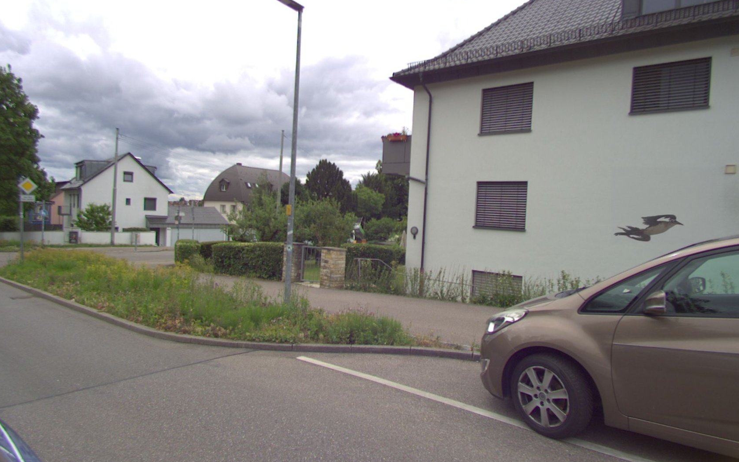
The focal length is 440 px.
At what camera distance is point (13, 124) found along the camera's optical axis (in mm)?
32161

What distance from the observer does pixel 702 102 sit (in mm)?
10397

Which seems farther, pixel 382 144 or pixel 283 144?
pixel 283 144

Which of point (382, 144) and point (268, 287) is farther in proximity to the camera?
point (382, 144)

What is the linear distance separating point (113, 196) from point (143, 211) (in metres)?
3.15

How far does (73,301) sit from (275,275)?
19.1 feet

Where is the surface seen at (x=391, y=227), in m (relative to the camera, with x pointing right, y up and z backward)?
(2.17, 0.35, -43.41)

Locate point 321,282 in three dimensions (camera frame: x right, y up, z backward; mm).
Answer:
(-1686, -1792, -15477)

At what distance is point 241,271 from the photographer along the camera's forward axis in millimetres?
15303

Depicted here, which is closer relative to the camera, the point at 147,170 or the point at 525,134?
the point at 525,134

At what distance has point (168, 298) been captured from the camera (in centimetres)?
911

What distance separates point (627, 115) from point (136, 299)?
40.0ft

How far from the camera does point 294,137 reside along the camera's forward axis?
351 inches

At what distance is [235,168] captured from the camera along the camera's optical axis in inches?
2463

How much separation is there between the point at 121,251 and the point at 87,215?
6.09 metres

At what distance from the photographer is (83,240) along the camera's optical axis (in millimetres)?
34268

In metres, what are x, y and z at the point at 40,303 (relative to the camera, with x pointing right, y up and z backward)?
(-7.56, -1.61, -9.85)

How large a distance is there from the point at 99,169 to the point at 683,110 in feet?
159

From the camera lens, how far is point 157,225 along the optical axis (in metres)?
44.0

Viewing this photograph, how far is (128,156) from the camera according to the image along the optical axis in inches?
1680

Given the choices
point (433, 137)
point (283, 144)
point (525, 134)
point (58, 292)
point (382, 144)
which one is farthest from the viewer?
point (283, 144)

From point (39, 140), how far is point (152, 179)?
10724 mm

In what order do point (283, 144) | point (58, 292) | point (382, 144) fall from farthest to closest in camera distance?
point (283, 144) > point (382, 144) > point (58, 292)
